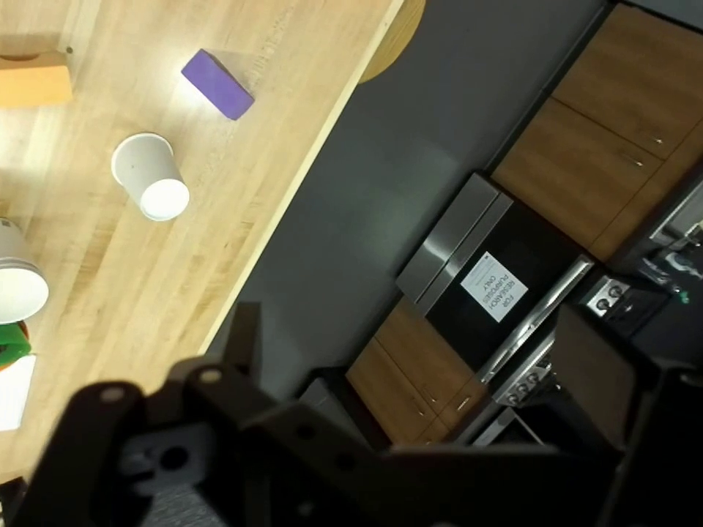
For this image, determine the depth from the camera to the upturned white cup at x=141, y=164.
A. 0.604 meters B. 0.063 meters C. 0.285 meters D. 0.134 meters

A

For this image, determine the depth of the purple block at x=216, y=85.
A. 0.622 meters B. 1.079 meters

A

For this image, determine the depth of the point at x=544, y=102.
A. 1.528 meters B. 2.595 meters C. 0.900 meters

B

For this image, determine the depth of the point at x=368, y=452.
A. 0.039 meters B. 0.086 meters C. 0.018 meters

B

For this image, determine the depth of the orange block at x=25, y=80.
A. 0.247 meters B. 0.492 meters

B

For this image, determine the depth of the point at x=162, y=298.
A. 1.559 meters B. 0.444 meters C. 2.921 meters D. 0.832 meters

D

